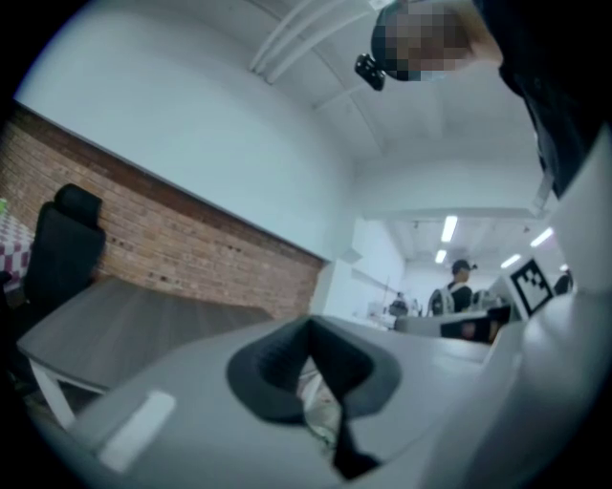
Point (288, 209) or point (342, 250), farther from camera? -> point (342, 250)
Point (212, 130) or point (390, 178), farther from camera? -> point (390, 178)
Point (270, 258) or point (322, 169), farther from camera? -> point (322, 169)
distance camera point (428, 184)
Answer in m. Roughly is fine. Leave out the unit. -> 1.3
How distant is point (288, 209) from point (342, 250) in m? Roughly is fine. Leave out the unit. -> 0.8
How far do you reckon point (390, 178) is from point (428, 184) in m? Roughly is fine. Leave out the unit. -> 0.5
